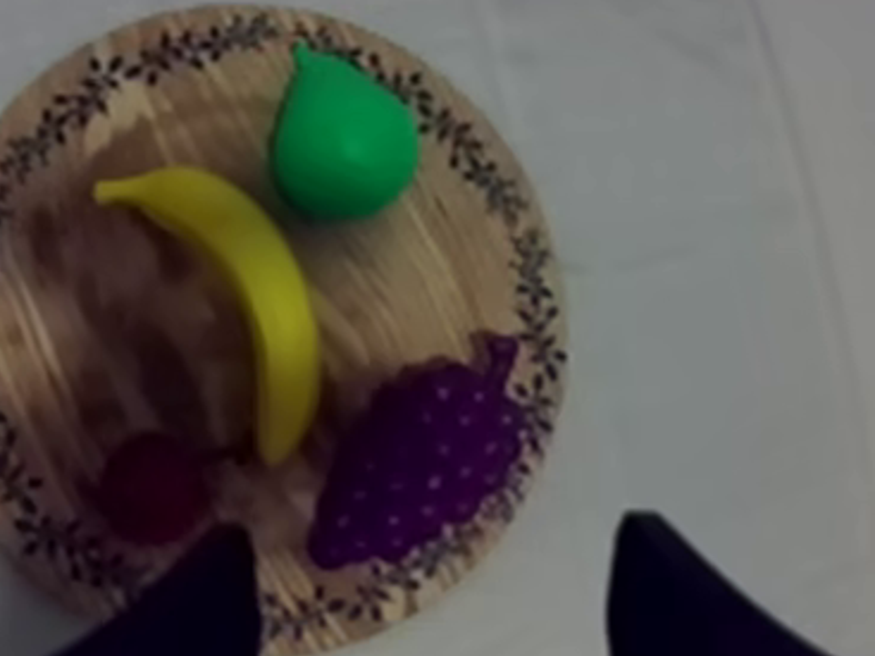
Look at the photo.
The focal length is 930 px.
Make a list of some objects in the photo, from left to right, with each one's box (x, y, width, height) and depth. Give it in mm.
- yellow banana: [93, 167, 226, 298], 385 mm
- red cherry: [93, 432, 119, 112], 354 mm
- green pear: [269, 45, 151, 174], 386 mm
- purple grape bunch: [308, 334, 219, 236], 396 mm

